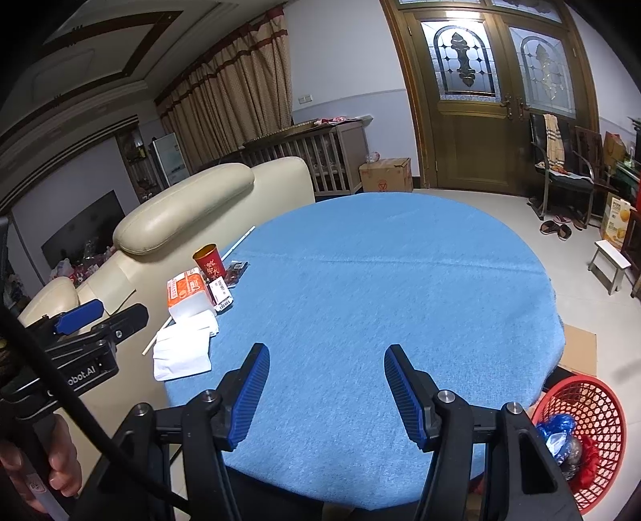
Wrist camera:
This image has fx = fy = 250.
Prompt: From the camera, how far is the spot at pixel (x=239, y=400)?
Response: 7.8 cm.

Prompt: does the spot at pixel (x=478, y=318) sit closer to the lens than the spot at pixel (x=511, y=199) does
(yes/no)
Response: Yes

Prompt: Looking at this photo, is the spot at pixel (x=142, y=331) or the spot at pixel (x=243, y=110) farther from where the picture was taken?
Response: The spot at pixel (x=243, y=110) is further.

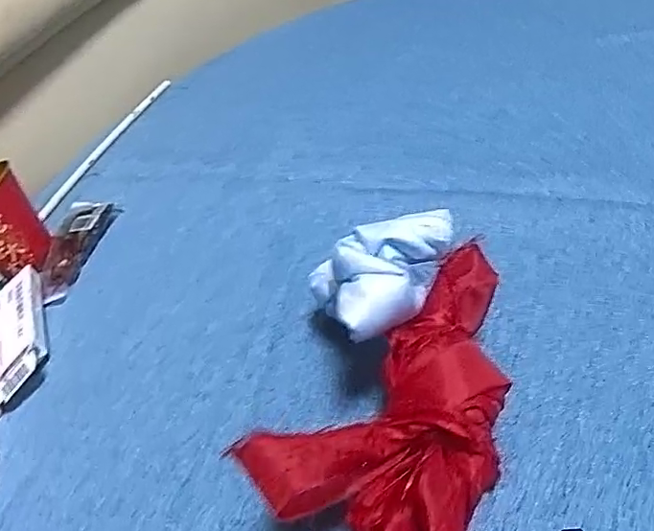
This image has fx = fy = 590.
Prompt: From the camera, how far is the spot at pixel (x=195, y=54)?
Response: 68.4 cm.

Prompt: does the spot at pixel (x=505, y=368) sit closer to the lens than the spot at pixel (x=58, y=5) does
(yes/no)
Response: Yes

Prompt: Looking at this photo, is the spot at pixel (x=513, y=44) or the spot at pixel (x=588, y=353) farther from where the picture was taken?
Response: The spot at pixel (x=513, y=44) is further.

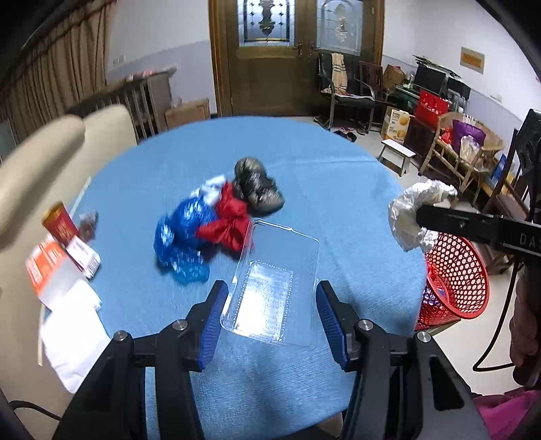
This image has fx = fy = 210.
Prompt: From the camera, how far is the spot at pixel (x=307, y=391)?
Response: 16.0 cm.

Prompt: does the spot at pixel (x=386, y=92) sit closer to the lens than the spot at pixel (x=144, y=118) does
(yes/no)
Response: No

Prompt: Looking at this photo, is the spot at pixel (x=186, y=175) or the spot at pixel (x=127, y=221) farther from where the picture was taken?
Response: The spot at pixel (x=186, y=175) is further.

